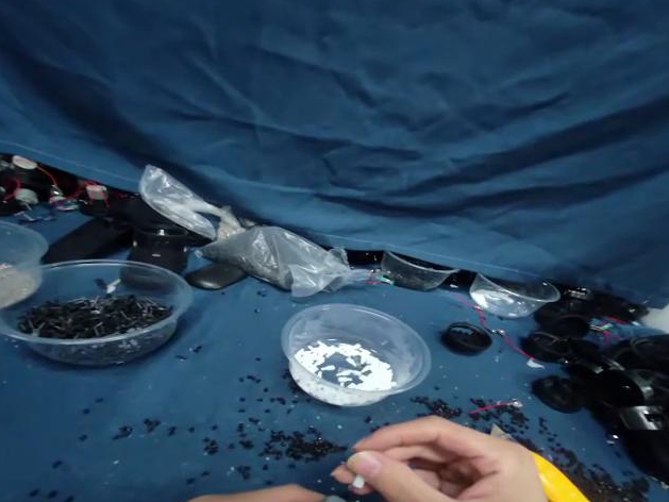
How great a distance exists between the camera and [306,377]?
0.966ft

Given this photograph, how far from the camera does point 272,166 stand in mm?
512

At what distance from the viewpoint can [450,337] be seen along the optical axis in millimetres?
402

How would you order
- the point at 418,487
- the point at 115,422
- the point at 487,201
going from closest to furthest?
the point at 418,487 → the point at 115,422 → the point at 487,201

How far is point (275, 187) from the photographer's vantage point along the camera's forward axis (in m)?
0.529

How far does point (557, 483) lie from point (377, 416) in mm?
157

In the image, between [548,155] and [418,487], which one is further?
[548,155]

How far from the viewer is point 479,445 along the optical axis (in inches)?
5.40

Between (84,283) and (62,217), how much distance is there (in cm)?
18.2

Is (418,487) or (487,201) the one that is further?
(487,201)

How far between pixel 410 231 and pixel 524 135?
0.203 m

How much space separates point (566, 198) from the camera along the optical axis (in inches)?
19.08

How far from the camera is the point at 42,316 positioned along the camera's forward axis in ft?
0.936

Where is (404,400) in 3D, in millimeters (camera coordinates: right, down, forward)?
(68, 193, 298)

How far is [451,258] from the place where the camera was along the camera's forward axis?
0.527 metres

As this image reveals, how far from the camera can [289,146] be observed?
496mm

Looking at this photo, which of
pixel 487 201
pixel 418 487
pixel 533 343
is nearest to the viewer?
pixel 418 487

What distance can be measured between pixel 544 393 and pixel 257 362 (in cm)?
32.6

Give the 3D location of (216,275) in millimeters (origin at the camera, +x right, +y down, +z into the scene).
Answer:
(-154, 46, 456)

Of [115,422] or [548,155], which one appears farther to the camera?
[548,155]

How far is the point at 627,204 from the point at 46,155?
791 millimetres

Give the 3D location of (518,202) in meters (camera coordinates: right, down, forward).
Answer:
(0.262, -0.088, 0.499)

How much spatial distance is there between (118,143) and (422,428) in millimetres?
586
